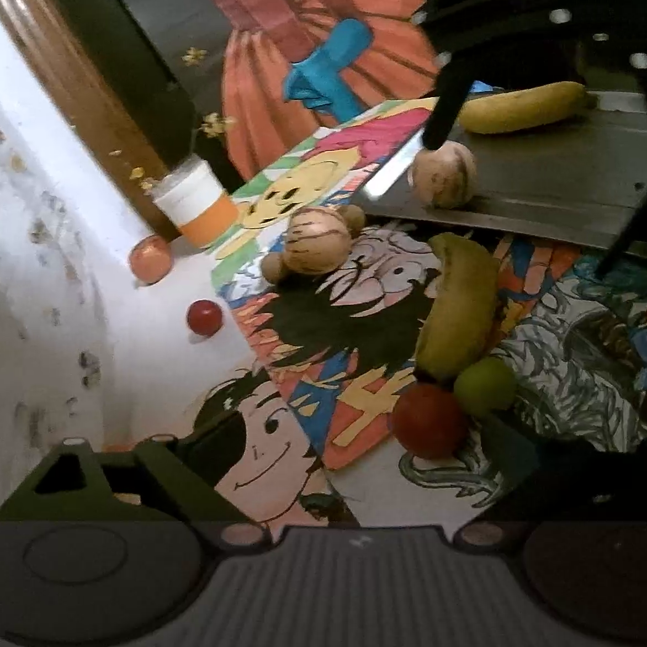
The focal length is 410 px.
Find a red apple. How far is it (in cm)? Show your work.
Location: (430, 421)
Edge pixels: (401, 393), (457, 450)
Size in the image = √((457 − 401)² + (450 − 393)²) = 80 px
True size ≈ 3.2 cm
Distance from the camera = focal length × true size ÷ size in the image = 410 × 3.2 ÷ 80 = 16.4 cm
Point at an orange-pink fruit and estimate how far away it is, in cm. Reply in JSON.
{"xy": [150, 260], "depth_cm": 49.2}
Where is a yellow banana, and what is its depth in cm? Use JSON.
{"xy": [519, 106], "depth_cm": 29.9}
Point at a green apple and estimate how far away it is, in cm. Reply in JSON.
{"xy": [486, 387], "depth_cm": 15.3}
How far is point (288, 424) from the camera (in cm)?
21.6
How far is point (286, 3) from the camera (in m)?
0.65
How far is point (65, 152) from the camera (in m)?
0.44
